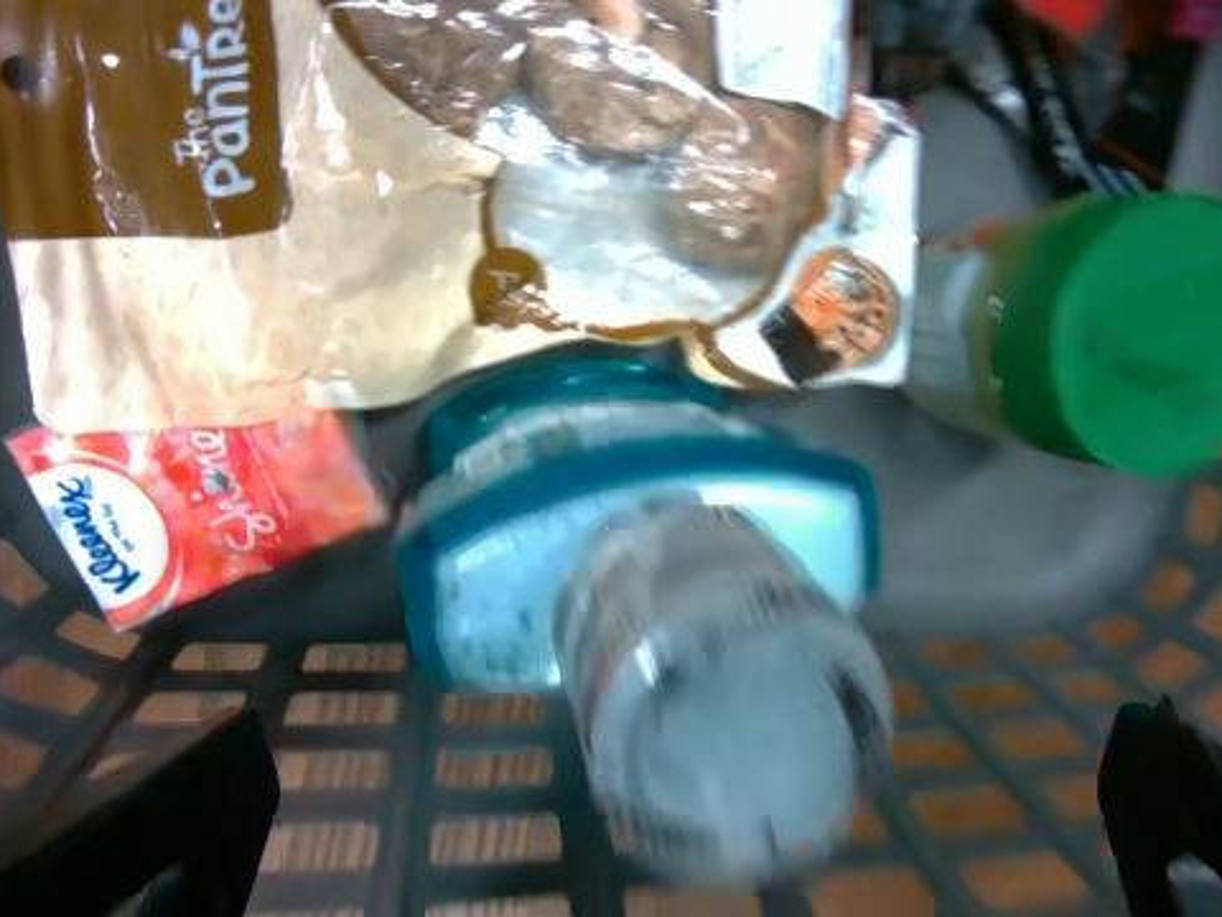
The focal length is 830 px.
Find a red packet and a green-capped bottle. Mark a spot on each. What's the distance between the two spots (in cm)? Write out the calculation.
Red packet: at (184, 513), depth ≈ 19.7 cm
Green-capped bottle: at (1141, 334), depth ≈ 18.6 cm
Gap in the image plane ≈ 22.7 cm
Depth gap = 19.7 - 18.6 = 1.1 cm
Straight-line distance = √(gap in the image plane² + depth gap²) = √(22.7² + 1.1²) = 22.7 cm
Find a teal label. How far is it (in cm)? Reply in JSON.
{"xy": [482, 592], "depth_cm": 11.2}
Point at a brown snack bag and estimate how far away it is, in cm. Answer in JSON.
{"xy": [388, 179], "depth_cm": 18.8}
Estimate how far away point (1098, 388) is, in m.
0.186
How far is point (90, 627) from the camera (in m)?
0.202
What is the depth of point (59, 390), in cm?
18.5
